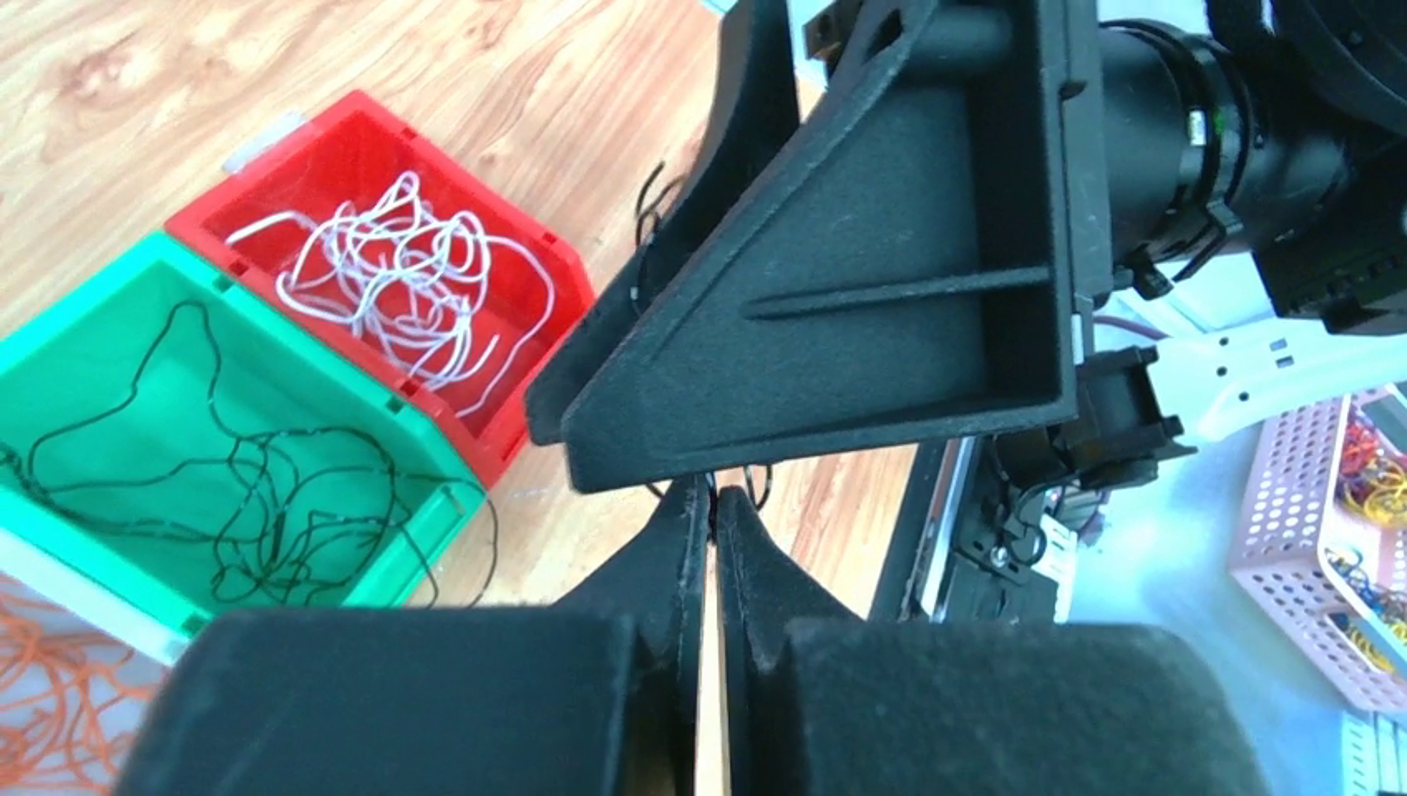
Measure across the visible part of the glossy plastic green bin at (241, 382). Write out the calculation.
Physical span ≈ 12.3 cm
Opposite edges: (119, 597), (304, 332)
Span in pixels = √((304 - 119)² + (597 - 332)²) = 323 px
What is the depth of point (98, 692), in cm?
30.2
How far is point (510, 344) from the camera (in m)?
0.432
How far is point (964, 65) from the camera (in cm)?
11.2
